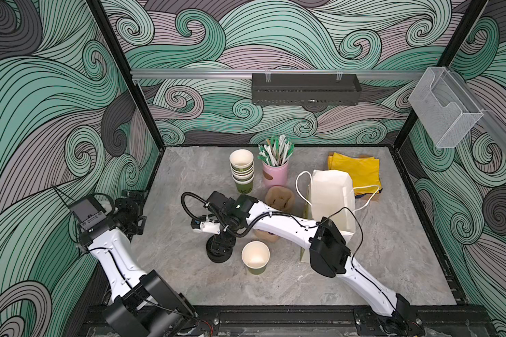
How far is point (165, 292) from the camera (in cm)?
42.2
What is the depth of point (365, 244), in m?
0.92
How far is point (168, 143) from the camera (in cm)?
127.1
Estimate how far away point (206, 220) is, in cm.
75.9
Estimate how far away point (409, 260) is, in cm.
87.3
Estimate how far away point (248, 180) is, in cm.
96.1
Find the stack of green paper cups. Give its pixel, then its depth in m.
(241, 161), 0.965 m
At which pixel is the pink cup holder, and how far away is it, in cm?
(272, 175), 99.4 cm
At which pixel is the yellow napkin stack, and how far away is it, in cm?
(365, 173), 107.7 cm
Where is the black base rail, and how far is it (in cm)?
(341, 321), 76.0 cm
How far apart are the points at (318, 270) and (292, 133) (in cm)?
74.8
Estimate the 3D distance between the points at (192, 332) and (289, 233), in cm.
44.5
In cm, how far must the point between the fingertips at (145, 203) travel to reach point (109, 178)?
20.4
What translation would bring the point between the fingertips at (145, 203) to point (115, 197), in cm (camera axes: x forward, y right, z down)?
12.1, -17.0, -0.3
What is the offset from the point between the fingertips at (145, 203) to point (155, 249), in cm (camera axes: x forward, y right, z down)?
10.3, -1.4, 18.4
